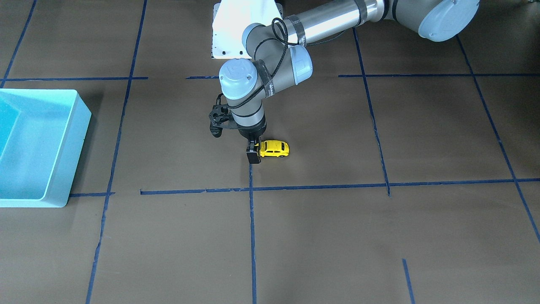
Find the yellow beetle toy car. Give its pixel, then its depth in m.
(269, 148), 0.852 m
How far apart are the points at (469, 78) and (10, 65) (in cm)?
156.6
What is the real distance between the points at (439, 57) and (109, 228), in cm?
122.4
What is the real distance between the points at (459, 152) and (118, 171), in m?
1.04
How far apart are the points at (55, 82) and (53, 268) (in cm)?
59.1
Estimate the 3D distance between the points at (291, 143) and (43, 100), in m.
0.75
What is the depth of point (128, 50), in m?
1.02
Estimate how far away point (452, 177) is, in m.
0.88
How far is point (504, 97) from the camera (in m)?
1.01
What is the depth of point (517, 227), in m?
0.82
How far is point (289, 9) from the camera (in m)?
1.14
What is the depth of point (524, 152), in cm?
92.5
